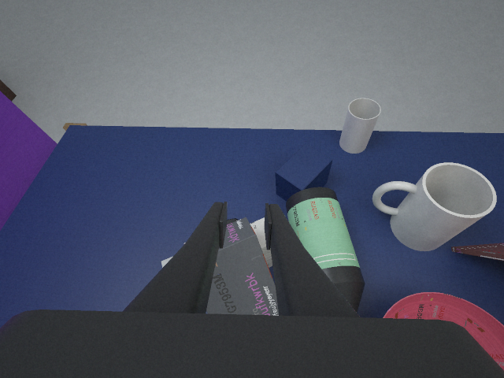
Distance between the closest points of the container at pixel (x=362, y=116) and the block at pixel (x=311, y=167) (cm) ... 7.0 cm
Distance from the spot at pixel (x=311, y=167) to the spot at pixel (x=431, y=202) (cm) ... 14.0 cm
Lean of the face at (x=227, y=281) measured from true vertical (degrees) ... 39 degrees
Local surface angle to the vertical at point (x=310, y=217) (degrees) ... 70 degrees
